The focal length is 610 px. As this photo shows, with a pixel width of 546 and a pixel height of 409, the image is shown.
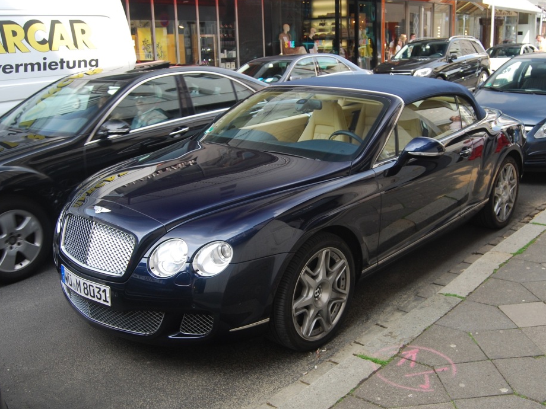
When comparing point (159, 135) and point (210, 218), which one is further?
point (159, 135)

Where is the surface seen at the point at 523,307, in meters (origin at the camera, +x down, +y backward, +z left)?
(0.68, -3.97, -1.64)

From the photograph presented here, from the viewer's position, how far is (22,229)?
4.92 metres

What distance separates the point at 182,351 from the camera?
12.1 feet

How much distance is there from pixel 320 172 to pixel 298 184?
0.25m

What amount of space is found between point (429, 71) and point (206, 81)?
33.1ft

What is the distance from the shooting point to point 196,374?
3.44m

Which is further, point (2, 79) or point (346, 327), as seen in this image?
point (2, 79)

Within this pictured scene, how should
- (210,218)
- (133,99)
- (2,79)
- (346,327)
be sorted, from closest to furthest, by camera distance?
(210,218) → (346,327) → (133,99) → (2,79)

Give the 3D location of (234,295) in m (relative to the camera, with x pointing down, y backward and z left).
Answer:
(0.46, -3.12, 0.20)

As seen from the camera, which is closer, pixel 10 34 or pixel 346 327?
pixel 346 327

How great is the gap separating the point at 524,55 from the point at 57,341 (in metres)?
8.21

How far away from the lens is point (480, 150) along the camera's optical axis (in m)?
5.15

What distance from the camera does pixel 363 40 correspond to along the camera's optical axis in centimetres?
2458

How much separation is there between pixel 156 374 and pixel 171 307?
1.72 feet

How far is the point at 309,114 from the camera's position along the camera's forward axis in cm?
447

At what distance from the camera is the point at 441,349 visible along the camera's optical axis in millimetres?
3460

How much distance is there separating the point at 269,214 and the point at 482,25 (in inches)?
1503

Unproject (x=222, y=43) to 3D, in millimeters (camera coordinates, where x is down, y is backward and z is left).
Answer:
(-4845, -18391, 1505)

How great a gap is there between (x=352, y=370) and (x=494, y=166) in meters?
2.94

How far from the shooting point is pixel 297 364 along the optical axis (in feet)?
11.6

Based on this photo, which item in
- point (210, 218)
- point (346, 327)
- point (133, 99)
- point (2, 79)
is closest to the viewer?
point (210, 218)

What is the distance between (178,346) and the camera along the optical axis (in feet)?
10.7
